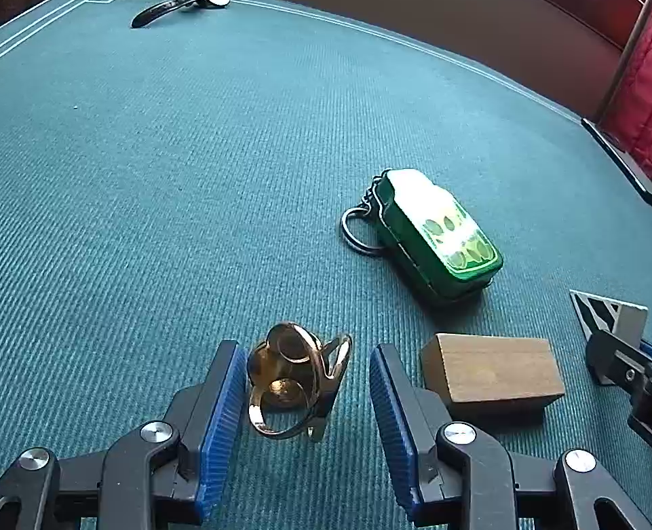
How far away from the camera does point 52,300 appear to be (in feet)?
0.40

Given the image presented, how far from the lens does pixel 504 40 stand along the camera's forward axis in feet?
1.87

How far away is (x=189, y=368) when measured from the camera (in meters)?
0.12

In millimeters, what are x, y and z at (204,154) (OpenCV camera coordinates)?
(-59, -53, 192)

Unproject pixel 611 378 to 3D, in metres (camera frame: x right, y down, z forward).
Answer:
(0.131, 0.053, 0.154)

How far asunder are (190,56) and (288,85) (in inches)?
2.95

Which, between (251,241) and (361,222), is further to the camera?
(361,222)

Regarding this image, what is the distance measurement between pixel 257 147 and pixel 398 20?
0.49 meters

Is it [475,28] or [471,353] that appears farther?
[475,28]

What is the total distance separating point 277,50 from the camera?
0.977ft

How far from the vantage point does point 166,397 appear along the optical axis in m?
0.12

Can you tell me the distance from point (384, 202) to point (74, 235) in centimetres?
13.2

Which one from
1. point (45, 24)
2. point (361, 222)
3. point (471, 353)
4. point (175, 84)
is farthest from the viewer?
point (45, 24)

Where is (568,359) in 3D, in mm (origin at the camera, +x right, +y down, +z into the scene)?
(119, 47, 177)

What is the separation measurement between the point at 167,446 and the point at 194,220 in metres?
0.11

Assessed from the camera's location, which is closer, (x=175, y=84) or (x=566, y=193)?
(x=175, y=84)

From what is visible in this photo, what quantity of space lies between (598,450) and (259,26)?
0.39 meters

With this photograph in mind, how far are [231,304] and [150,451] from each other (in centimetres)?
7.8

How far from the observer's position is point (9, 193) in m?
0.14

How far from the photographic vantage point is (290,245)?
6.69 inches

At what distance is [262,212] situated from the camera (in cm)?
17.8

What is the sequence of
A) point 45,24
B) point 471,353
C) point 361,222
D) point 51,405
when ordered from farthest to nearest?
point 45,24 > point 361,222 > point 471,353 > point 51,405

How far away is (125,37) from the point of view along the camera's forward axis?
25.8 cm
